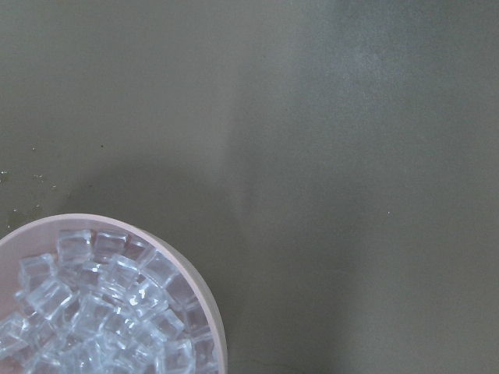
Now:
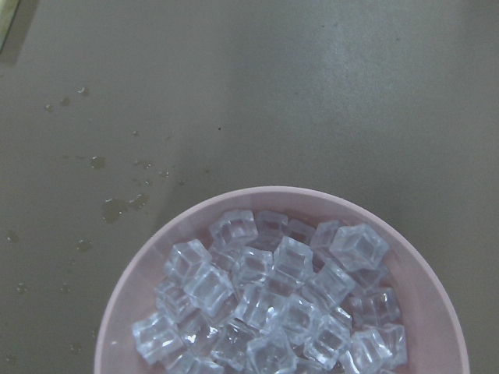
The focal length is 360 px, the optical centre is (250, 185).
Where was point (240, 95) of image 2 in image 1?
[120, 114]
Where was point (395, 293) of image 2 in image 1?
hidden
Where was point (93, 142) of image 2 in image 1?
[0, 158]
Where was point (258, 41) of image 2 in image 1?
[137, 62]
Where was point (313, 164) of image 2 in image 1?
[180, 179]
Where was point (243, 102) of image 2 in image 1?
[122, 121]
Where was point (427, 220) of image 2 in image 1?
[279, 234]
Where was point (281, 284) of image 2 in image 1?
[109, 296]
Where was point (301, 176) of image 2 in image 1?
[169, 191]
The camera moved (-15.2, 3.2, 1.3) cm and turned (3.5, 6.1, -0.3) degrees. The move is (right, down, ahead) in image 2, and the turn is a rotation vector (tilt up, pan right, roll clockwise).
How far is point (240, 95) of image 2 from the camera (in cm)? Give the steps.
Same point in image 1: (120, 114)
Lens distortion: small
Corrected for the turn = (120, 114) rotated by (-3.5, -6.1, 0.3) degrees = (77, 133)
Disparity in x = 77 - 240 = -163 px
Pixels from centre = 77 - 250 = -173 px
Depth = (focal length * move right - pixels from centre * move ahead) / disparity = (360 * (-15.2) - (-173) * 1.3) / (-163) = (-5472 - (-224.9)) / (-163) = -5247.1 / (-163) = 32.2 cm
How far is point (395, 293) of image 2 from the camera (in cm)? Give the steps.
Same point in image 1: hidden, so can't triangulate
Depth by eye ≈ 23.3 cm
